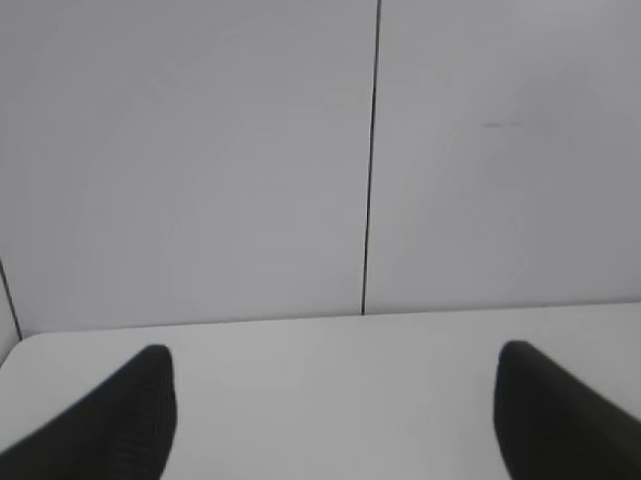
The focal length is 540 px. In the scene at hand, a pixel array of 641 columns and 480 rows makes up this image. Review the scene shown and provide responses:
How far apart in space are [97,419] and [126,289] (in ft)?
2.008

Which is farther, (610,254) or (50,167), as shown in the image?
(610,254)

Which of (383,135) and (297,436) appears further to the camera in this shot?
(383,135)

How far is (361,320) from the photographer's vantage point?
0.684m

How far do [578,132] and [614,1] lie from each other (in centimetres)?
13.9

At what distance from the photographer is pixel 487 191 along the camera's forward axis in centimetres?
64.0

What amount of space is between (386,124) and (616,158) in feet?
0.914

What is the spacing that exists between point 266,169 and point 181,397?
0.261 meters

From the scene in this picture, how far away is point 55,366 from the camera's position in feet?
2.024

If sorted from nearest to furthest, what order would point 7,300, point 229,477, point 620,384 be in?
point 229,477 < point 620,384 < point 7,300

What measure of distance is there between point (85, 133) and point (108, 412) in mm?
551

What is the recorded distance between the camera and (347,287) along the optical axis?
0.687 meters

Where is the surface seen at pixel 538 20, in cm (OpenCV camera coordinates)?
(22.6, -22.7, 55.2)

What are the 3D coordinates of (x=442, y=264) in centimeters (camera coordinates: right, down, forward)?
(15.5, 3.1, 68.3)

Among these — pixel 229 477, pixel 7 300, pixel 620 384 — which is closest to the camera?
pixel 229 477

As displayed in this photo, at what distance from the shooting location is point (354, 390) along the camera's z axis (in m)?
0.571

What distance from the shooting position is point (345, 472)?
478 mm

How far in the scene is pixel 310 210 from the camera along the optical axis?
63.6 cm

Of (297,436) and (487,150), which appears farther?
(487,150)

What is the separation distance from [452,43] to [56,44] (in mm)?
401

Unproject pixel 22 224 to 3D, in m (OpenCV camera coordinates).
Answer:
(-0.339, -0.018, 0.618)

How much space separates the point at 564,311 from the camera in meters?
0.690

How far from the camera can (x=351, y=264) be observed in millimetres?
673
